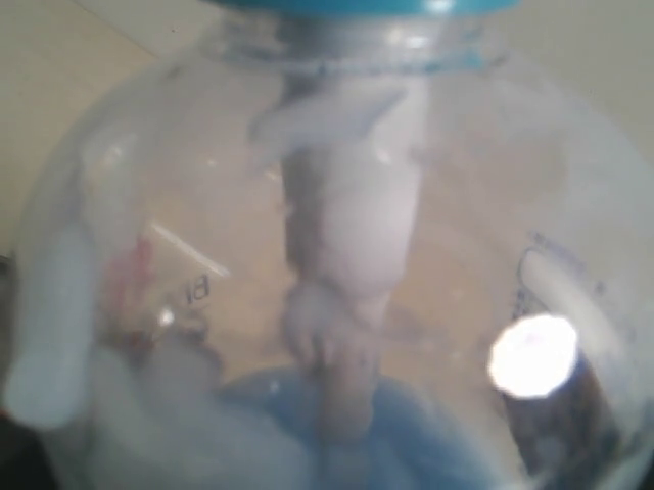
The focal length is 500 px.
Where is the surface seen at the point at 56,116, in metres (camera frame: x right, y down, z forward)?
(-0.210, -0.085, 0.397)

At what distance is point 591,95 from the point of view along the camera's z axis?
12.39 inches

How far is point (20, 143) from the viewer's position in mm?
356

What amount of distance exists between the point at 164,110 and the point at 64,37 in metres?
0.236

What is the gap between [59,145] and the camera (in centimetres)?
36.1

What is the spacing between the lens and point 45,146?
0.362 metres

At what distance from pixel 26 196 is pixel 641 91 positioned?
376 millimetres

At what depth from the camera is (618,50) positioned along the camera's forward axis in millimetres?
298

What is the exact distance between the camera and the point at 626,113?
0.307m

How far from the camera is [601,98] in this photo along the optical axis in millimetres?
312

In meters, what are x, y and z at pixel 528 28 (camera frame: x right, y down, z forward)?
(0.129, -0.125, 0.321)

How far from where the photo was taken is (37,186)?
1.064 ft

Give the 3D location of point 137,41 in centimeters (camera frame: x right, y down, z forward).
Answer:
(-20.0, -19.7, 54.0)

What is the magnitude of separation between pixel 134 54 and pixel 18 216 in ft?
0.951

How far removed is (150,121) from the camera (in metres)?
0.357

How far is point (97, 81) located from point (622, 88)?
42.0cm
